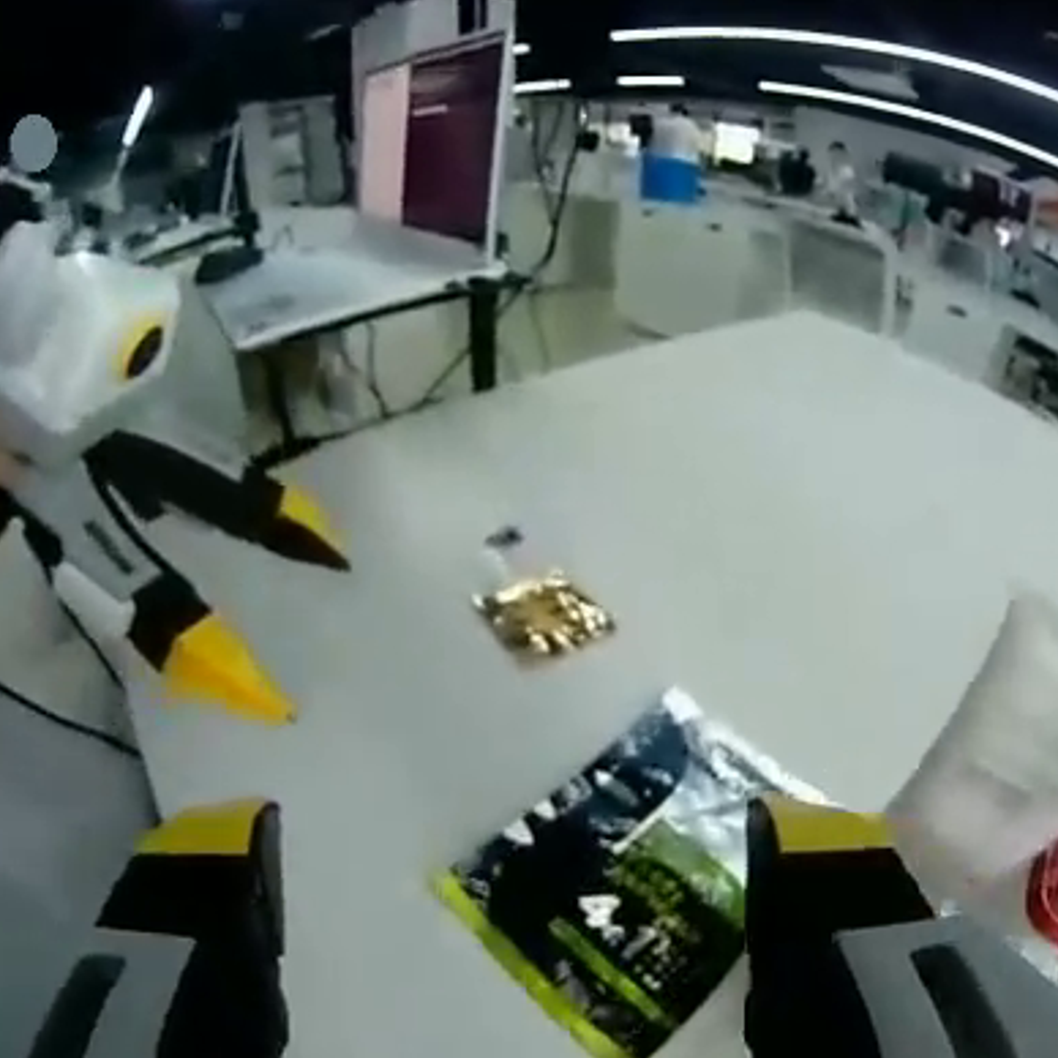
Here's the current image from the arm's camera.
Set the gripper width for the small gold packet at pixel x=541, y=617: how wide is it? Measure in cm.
6.4cm
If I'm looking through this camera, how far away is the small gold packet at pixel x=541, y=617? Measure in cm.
34.3cm
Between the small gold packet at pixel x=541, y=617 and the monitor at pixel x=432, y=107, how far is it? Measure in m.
0.526m
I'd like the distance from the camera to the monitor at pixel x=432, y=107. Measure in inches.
18.3in
